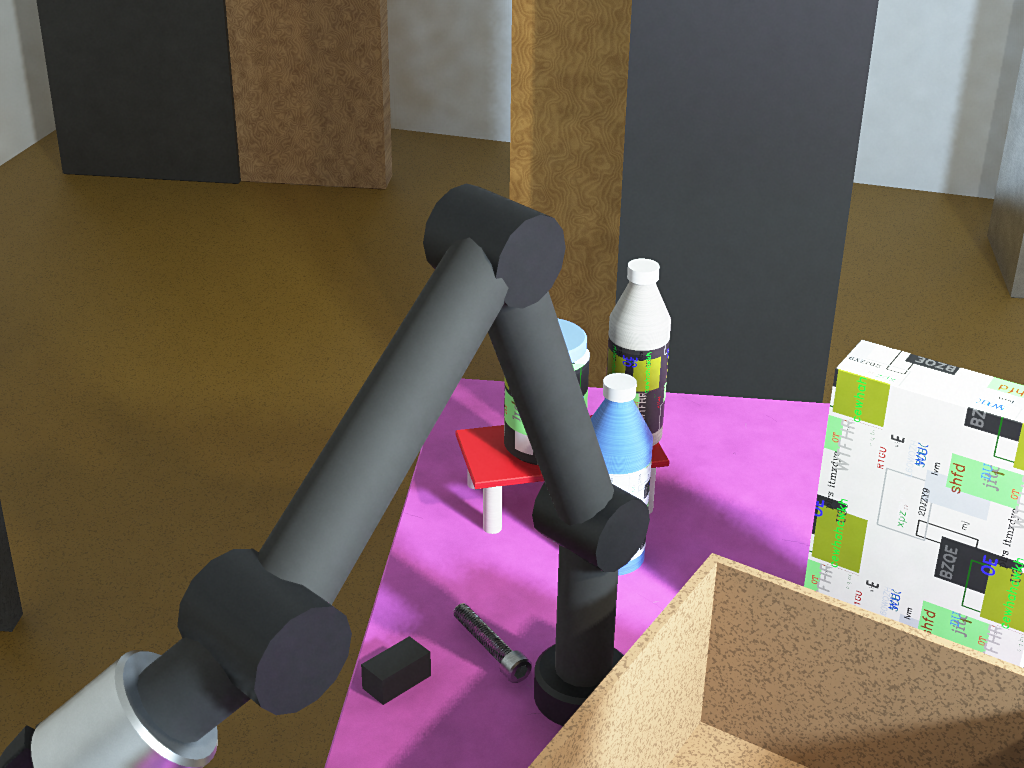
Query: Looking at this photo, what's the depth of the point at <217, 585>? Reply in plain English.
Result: Around 2.5 feet.
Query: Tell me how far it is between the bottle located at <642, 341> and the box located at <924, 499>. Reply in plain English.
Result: I'd say 1.2 feet.
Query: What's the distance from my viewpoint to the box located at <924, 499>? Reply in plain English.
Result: 3.8 feet from the camera.
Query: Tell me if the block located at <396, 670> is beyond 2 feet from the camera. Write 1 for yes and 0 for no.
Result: 1
